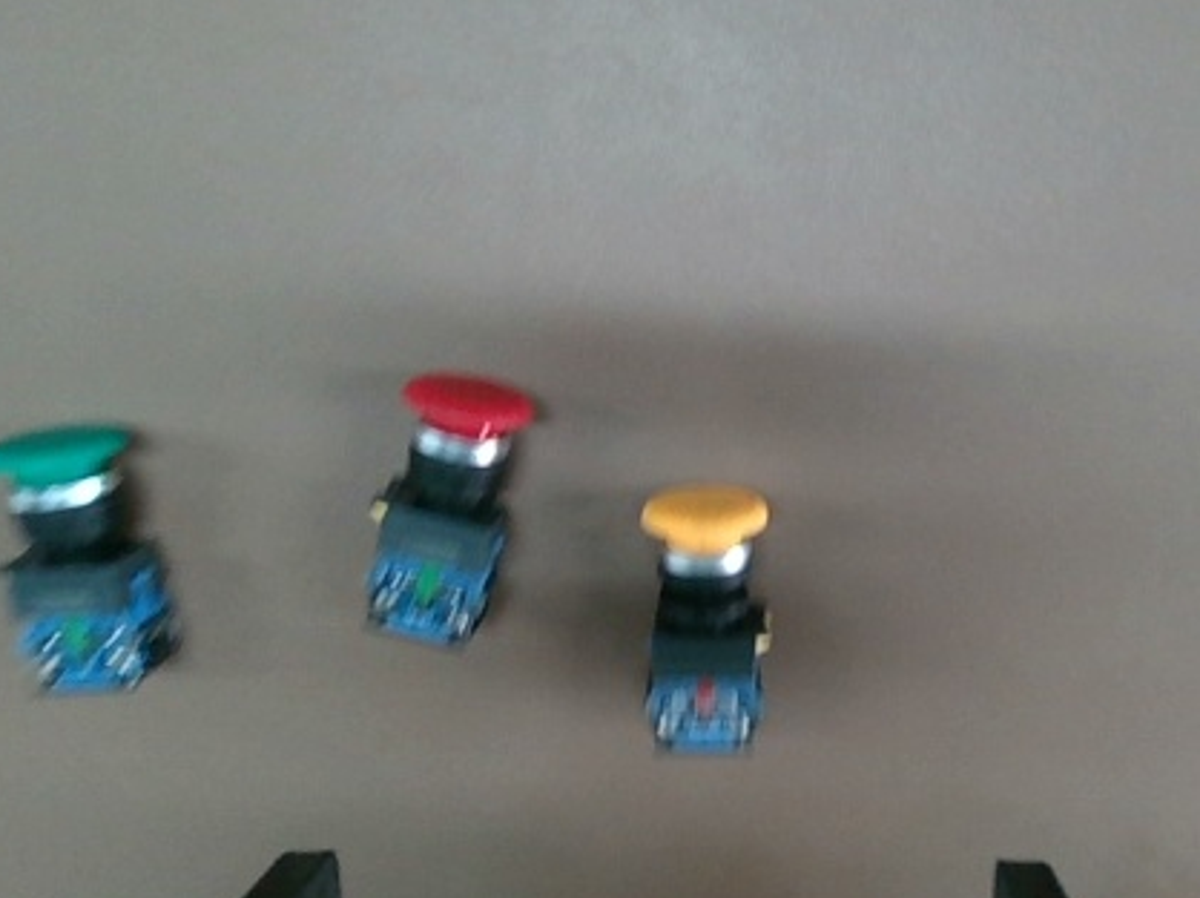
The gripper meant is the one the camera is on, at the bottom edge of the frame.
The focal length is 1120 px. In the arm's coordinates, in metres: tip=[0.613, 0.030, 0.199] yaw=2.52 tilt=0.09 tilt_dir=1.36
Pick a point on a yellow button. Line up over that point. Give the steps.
Yellow button: at (701, 520)
Going straight down, the gripper lands at: (687, 563)
Error right in the image: about 0.005 m
Error up in the image: about 0.014 m
Image right, in the arm's axes = (cos(yaw), sin(yaw)) = (cos(2.52), sin(2.52)) = (-0.813, 0.582)
Image up, in the arm's axes = (-sin(yaw), cos(yaw)) = (-0.582, -0.813)
Move = error right * image right + error up * image up = 0.005 * (-0.813, 0.582) + 0.014 * (-0.582, -0.813) = (-0.012, -0.008) m
New position = tip + move = (0.613, 0.030) + (-0.012, -0.008) = (0.601, 0.022) m
Length of the move = sqrt((-0.012)^2 + (-0.008)^2) = 0.014 m
Lined up before the move (within 0.02 m)? 0.014 < 0.02, so yes
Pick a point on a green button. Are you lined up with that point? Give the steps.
Green button: at (50, 457)
Going straight down, the gripper lands at: (687, 563)
Error right in the image: about -0.184 m
Error up in the image: about 0.037 m
Image right, in the arm's axes = (cos(yaw), sin(yaw)) = (cos(2.52), sin(2.52)) = (-0.813, 0.582)
Image up, in the arm's axes = (-sin(yaw), cos(yaw)) = (-0.582, -0.813)
Move = error right * image right + error up * image up = -0.184 * (-0.813, 0.582) + 0.037 * (-0.582, -0.813) = (0.128, -0.137) m
New position = tip + move = (0.613, 0.030) + (0.128, -0.137) = (0.741, -0.107) m
Length of the move = sqrt(0.128^2 + (-0.137)^2) = 0.187 m
Lined up (within 0.02 m)? 0.187 >= 0.02, so no
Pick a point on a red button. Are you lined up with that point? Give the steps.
Red button: at (477, 408)
Going straight down, the gripper lands at: (687, 563)
Error right in the image: about -0.059 m
Error up in the image: about 0.049 m
Image right, in the arm's axes = (cos(yaw), sin(yaw)) = (cos(2.52), sin(2.52)) = (-0.813, 0.582)
Image up, in the arm's axes = (-sin(yaw), cos(yaw)) = (-0.582, -0.813)
Move = error right * image right + error up * image up = -0.059 * (-0.813, 0.582) + 0.049 * (-0.582, -0.813) = (0.019, -0.074) m
New position = tip + move = (0.613, 0.030) + (0.019, -0.074) = (0.632, -0.044) m
Length of the move = sqrt(0.019^2 + (-0.074)^2) = 0.076 m
Lined up (within 0.02 m)? 0.076 >= 0.02, so no
